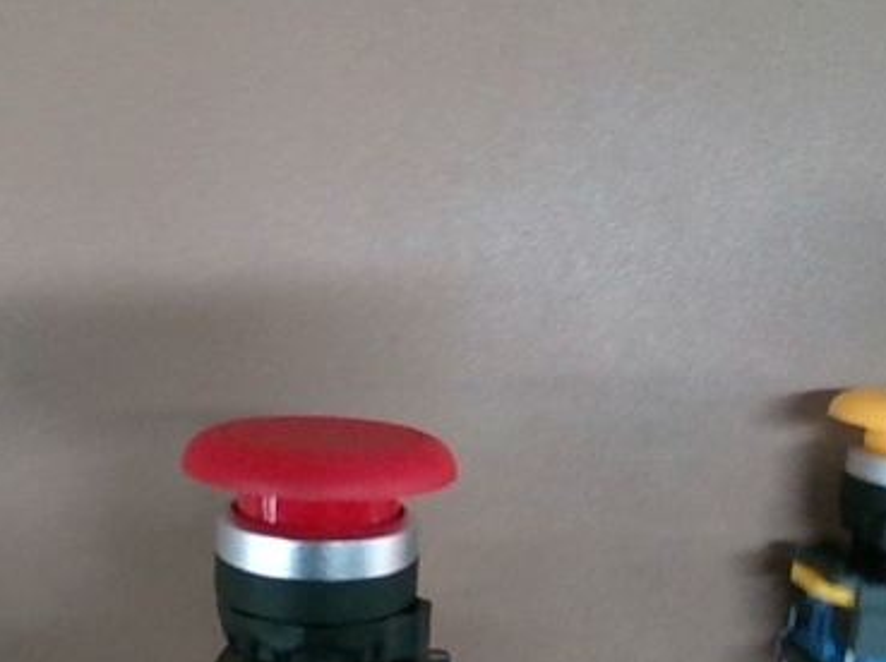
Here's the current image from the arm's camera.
Operator: Depth estimate for the red button @ 313,476, please.
Robot: Approximately 12.3 centimeters
Operator: Estimate the actual length of the red button @ 313,476.
Robot: Approximately 3.7 centimeters
